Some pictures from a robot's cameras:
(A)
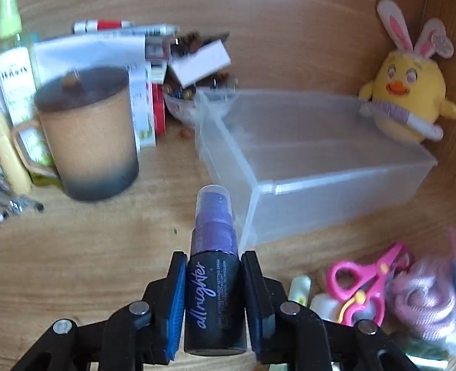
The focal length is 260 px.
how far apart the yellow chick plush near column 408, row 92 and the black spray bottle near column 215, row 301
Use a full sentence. In the real scene, the yellow chick plush near column 408, row 92 and the black spray bottle near column 215, row 301 are separated by 452 mm, point to point.
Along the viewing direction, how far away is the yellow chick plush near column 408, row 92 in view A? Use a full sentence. The yellow chick plush near column 408, row 92 in view A has a depth from the camera of 340 mm.
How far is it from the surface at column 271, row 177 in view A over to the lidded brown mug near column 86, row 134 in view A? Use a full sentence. The lidded brown mug near column 86, row 134 in view A lies at a distance from the surface at column 271, row 177 in view A of about 199 mm.
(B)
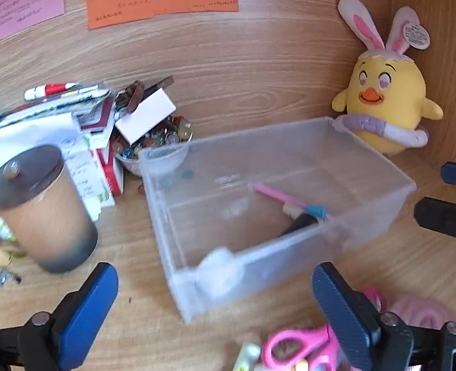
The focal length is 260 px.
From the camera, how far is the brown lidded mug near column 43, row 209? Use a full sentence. The camera sees the brown lidded mug near column 43, row 209 at a depth of 177 mm.
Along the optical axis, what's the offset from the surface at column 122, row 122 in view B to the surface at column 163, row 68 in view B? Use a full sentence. The distance from the camera to the surface at column 163, row 68 in view B exceeds that to the surface at column 122, row 122 in view B by 47 mm.
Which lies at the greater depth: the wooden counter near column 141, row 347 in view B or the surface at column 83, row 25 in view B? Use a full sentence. Between the wooden counter near column 141, row 347 in view B and the surface at column 83, row 25 in view B, the object deeper in the scene is the surface at column 83, row 25 in view B.
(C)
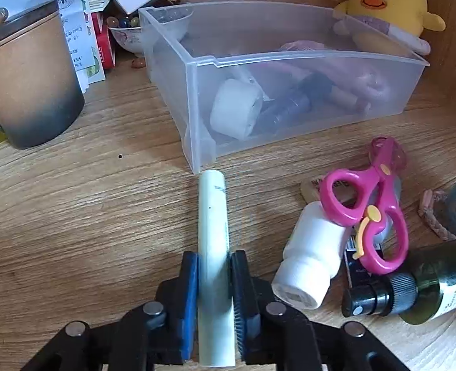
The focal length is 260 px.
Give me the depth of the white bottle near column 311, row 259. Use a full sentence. By my estimate, the white bottle near column 311, row 259 is 105 mm from the camera.
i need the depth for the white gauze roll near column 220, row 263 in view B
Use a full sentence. The white gauze roll near column 220, row 263 in view B lies at roughly 160 mm from the camera.
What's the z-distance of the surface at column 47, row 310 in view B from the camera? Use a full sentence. Measured from the camera, the surface at column 47, row 310 in view B is 190 mm away.
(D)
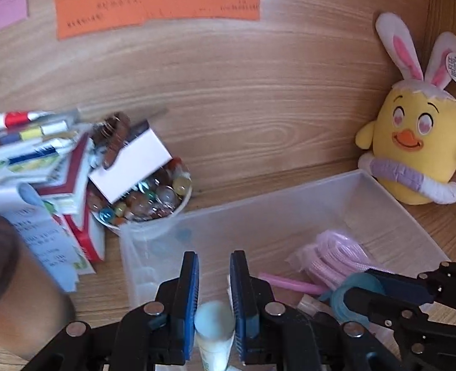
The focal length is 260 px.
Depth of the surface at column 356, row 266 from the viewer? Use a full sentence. Seen from the camera, the surface at column 356, row 266 lies at a depth of 212 mm.
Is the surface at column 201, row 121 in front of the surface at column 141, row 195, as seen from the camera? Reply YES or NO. NO
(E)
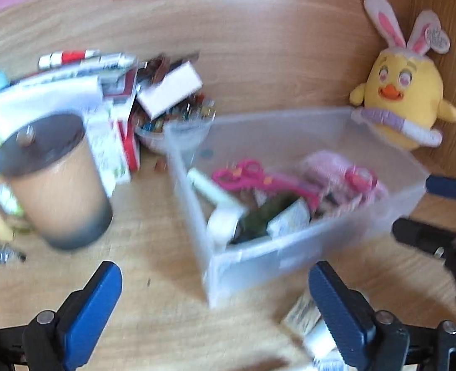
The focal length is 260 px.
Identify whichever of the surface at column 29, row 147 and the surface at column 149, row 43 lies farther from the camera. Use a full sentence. Of the pair the surface at column 29, row 147 and the surface at column 149, row 43, the one farther out is the surface at column 149, row 43.
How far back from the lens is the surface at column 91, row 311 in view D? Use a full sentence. In camera coordinates, the surface at column 91, row 311 in view D has a depth of 200 mm.
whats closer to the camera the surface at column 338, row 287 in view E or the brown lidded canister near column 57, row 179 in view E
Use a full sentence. Weighing the surface at column 338, row 287 in view E against the brown lidded canister near column 57, row 179 in view E for camera distance, the nearer is the surface at column 338, row 287 in view E.
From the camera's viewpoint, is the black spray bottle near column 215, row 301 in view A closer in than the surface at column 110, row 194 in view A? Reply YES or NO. YES
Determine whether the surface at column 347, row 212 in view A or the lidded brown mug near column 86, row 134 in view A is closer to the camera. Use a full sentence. For the surface at column 347, row 212 in view A versus the lidded brown mug near column 86, row 134 in view A, closer to the camera is the lidded brown mug near column 86, row 134 in view A.
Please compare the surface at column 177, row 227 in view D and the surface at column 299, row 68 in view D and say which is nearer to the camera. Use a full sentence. Comparing the surface at column 177, row 227 in view D with the surface at column 299, row 68 in view D, the nearer to the camera is the surface at column 177, row 227 in view D.
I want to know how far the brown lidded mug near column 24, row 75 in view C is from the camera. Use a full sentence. From where the picture was taken, the brown lidded mug near column 24, row 75 in view C is about 133 mm away.
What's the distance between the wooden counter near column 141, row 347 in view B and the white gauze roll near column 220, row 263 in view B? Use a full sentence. A string stretched from the wooden counter near column 141, row 347 in view B to the white gauze roll near column 220, row 263 in view B would measure 110 mm.
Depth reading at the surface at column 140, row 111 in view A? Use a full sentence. The distance from the camera to the surface at column 140, row 111 in view A is 282 mm.
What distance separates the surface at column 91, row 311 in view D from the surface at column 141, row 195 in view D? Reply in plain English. Straight-line distance, the surface at column 91, row 311 in view D to the surface at column 141, row 195 in view D: 126 mm.
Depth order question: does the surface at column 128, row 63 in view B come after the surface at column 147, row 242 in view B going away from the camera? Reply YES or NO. YES
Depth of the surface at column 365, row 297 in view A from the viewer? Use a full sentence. By my estimate, the surface at column 365, row 297 in view A is 153 mm from the camera.
